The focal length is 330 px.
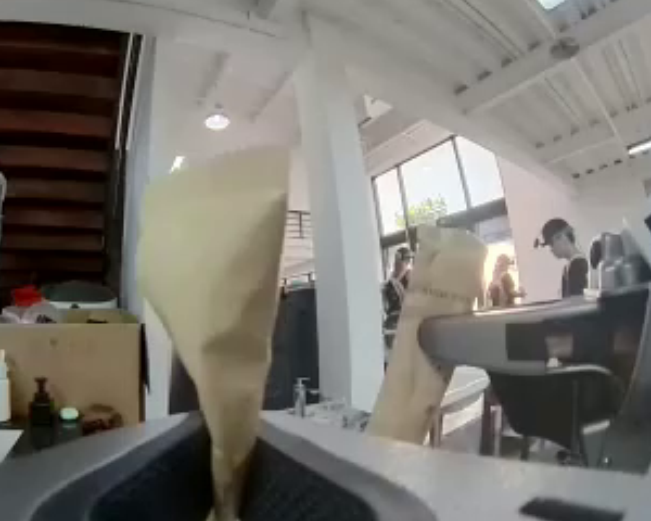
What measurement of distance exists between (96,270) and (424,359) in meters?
2.917

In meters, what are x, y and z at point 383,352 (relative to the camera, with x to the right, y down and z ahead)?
(0.281, 0.433, 1.577)

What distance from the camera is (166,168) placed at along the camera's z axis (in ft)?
4.208

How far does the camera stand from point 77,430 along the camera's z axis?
66.9cm

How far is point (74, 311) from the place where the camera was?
111.9 centimetres

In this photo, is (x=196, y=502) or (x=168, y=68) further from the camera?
(x=168, y=68)

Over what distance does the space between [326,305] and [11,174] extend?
2253mm

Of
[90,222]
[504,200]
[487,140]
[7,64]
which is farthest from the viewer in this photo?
[504,200]

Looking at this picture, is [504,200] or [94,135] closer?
[94,135]

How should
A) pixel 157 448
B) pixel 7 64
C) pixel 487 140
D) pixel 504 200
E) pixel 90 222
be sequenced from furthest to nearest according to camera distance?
pixel 504 200
pixel 487 140
pixel 90 222
pixel 7 64
pixel 157 448

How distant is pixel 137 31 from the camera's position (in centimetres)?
127.6

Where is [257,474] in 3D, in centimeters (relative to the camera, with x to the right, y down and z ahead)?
(-1.7, 6.4, 8.6)

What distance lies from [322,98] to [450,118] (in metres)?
1.522

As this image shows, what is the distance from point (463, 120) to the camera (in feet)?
9.181

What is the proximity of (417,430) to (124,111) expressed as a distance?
2.215 meters

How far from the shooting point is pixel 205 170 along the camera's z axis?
88mm

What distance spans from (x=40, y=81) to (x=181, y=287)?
2.235m

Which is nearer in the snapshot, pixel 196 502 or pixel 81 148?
pixel 196 502

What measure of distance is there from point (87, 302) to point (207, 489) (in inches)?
75.42

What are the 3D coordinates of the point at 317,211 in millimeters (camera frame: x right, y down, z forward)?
(-34, -251, 1702)

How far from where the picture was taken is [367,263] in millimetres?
1602

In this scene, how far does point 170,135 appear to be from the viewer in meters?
1.320

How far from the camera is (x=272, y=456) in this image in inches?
3.22
